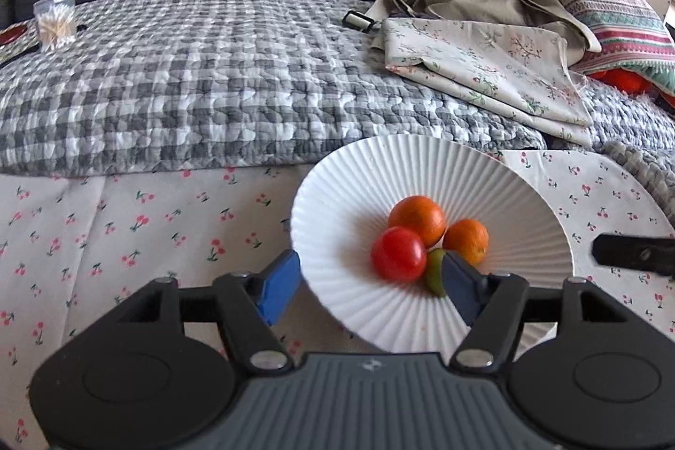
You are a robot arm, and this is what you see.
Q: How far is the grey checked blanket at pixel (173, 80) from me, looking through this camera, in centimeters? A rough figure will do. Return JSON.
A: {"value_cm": 30}
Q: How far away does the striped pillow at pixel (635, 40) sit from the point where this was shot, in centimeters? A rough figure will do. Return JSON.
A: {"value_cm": 49}
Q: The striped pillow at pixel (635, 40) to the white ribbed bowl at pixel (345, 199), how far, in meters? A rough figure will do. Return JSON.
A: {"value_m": 0.63}
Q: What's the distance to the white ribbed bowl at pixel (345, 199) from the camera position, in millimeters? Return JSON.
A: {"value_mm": 272}
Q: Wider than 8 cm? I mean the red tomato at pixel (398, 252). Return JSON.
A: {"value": false}
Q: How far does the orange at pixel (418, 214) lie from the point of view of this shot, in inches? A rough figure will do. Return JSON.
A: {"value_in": 10}
